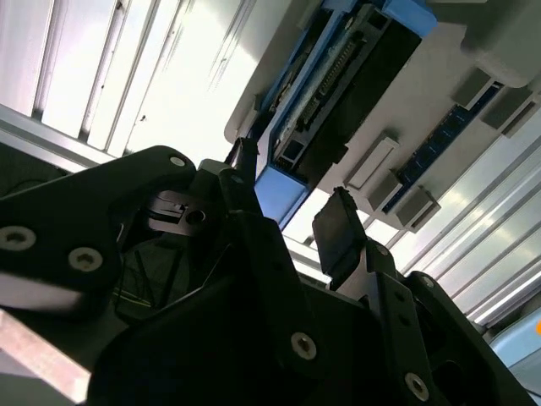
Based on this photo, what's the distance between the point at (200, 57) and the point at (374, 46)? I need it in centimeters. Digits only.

18.1

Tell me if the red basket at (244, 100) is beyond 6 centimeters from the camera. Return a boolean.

can't see any red basket

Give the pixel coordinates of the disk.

(355, 85)

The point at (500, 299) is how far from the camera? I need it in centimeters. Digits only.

40.2

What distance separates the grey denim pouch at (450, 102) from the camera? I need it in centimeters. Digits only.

not in the image

